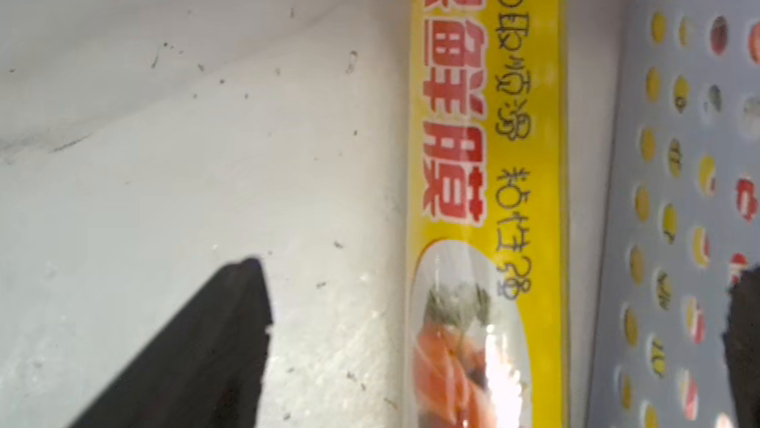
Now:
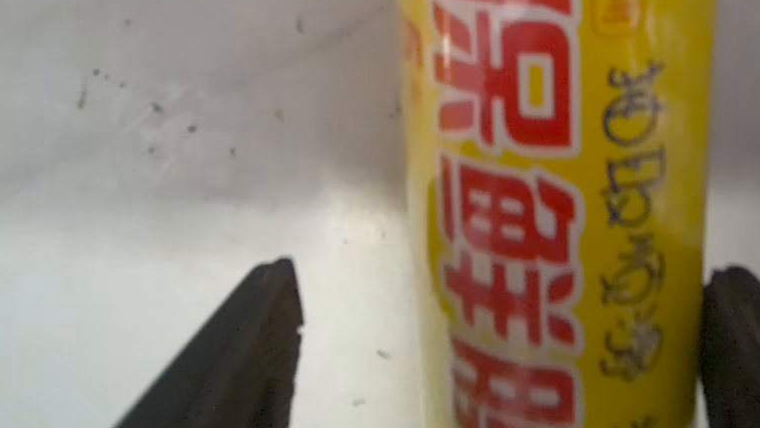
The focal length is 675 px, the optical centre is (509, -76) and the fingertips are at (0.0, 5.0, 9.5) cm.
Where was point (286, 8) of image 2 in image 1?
[284, 3]
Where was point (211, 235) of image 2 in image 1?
[229, 152]
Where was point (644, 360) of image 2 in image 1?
[520, 131]
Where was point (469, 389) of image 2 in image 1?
[430, 150]
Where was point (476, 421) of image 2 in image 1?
[433, 169]
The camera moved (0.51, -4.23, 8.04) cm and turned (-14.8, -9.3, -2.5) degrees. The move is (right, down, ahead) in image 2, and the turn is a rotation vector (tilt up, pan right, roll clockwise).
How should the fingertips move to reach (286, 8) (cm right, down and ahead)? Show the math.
Match in image 1: (284, 3)
Lens distortion: small
Corrected for the turn = (284, 3) rotated by (14.8, 9.3, 2.5) degrees = (401, -180)
Shift in y = -180 − 8 = -188 px
Pixels from centre = -180 − (-76) = -104 px
Depth = (focal length × move down − pixels from centre × move ahead) / shift = (675 × (-4.23) − (-104) × 8.04) / (-188) = (-2855.25 − (-836.16)) / (-188) = -2019.09 / (-188) = 10.7 cm
Right of the camera = (x − centre x) × depth / focal length = (286 − 509) × 10.7 / 675 = -3.5 cm
Down from the camera = (y − centre y) × depth / focal length = (8 − (-76)) × 10.7 / 675 = 1.3 cm
Offset = (right, down, depth) − fingertips = (-3.5, 1.3, 10.7) − (0.0, 5.0, 9.5) = (-3.5, -3.7, 1.2) cm
Would closing now pinch that exact spot? no
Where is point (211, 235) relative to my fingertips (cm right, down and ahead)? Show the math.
Match in image 1: (229, 152)
Lens distortion: small
Corrected for the turn = (229, 152) rotated by (14.8, 9.3, 2.5) degrees = (356, -46)
Shift in y = -46 − 235 = -281 px
Pixels from centre = -46 − (-76) = 30 px
Depth = (focal length × move down − pixels from centre × move ahead) / shift = (675 × (-4.23) − 30 × 8.04) / (-281) = (-2855.25 − 241.2) / (-281) = -3096.45 / (-281) = 11.0 cm
Right of the camera ≈ -4.9 cm
Down from the camera ≈ 4.7 cm
Offset = (right, down, depth) − fingertips = (-4.9, 4.7, 11.0) − (0.0, 5.0, 9.5) = (-4.9, -0.3, 1.5) cm
Would closing now pinch that exact spot? maybe
